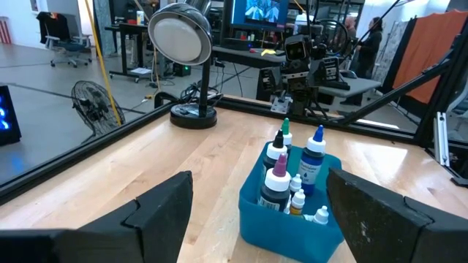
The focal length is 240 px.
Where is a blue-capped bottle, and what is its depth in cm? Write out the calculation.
Position in the image: (312, 155)
Edge pixels: (301, 156), (322, 162)
Apparent span = √((322 - 301)² + (162 - 156)²) = 22 px
Actual span ≈ 3.3 cm
Depth = focal length · actual span / apparent span = 240 · 3.3 / 22 = 36.0 cm
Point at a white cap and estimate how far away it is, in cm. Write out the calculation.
Position in the image: (276, 183)
Edge pixels: (265, 177), (289, 183)
Apparent span = √((289 - 265)² + (183 - 177)²) = 25 px
Actual span ≈ 3.0 cm
Depth = focal length · actual span / apparent span = 240 · 3.0 / 25 = 28.8 cm
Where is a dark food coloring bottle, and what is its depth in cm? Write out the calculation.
Position in the image: (273, 199)
Edge pixels: (266, 178), (289, 184)
Apparent span = √((289 - 266)² + (184 - 178)²) = 24 px
Actual span ≈ 2.9 cm
Depth = focal length · actual span / apparent span = 240 · 2.9 / 24 = 29.0 cm
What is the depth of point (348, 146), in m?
0.63
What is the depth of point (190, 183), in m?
0.10
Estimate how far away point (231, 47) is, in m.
1.28
